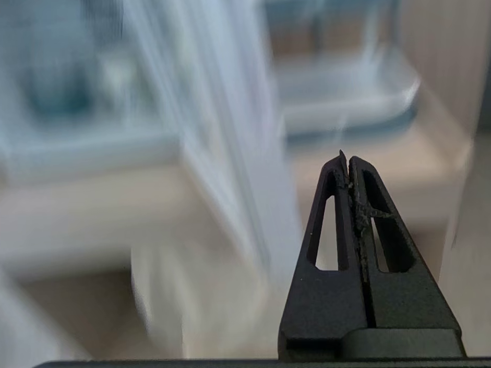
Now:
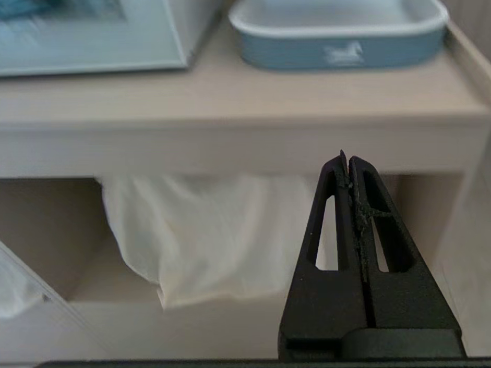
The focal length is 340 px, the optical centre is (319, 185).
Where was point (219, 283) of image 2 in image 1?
[237, 336]
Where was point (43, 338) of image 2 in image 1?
out of view
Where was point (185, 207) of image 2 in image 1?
[203, 267]
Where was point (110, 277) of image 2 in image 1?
[134, 338]
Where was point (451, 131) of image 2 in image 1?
[430, 188]
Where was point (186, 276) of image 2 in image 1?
[206, 331]
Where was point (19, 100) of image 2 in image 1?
[65, 191]
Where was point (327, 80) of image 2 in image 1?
[322, 151]
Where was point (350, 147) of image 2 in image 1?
hidden
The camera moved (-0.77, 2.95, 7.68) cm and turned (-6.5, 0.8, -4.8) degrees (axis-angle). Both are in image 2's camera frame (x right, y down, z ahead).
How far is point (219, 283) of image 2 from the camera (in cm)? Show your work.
In image 1: (237, 336)
Lens distortion: small
Without the rotation = (237, 336) rotated by (6.5, -0.8, 4.8) degrees = (225, 285)
Parallax in x = 225 − 219 = 6 px, too small to triangulate
Estimated depth ≈ 74.9 cm
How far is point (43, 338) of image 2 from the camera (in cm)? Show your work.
In image 1: out of view, so can't triangulate
Estimated depth ≈ 89.0 cm
